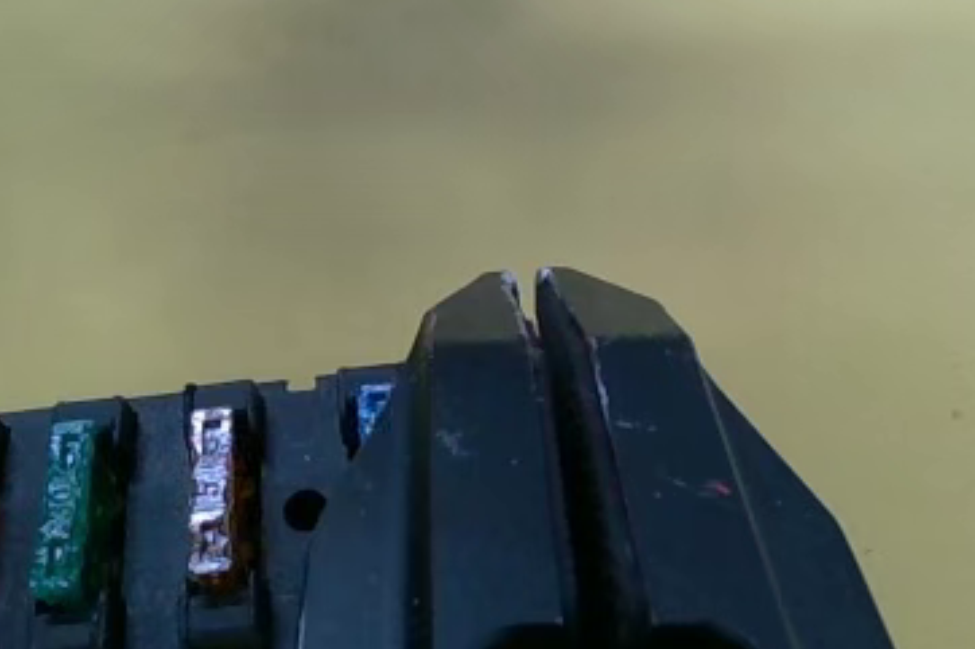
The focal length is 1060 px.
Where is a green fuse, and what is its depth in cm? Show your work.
Location: (79, 502)
Edges: (66, 610), (93, 421)
Size in pixels = √((93 - 66)² + (610 - 421)²) = 191 px
True size ≈ 2.2 cm
Distance = focal length · true size / size in pixels = 1060 · 2.2 / 191 = 12.2 cm
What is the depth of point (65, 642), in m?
0.109
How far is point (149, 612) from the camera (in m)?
0.115
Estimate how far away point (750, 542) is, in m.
0.063
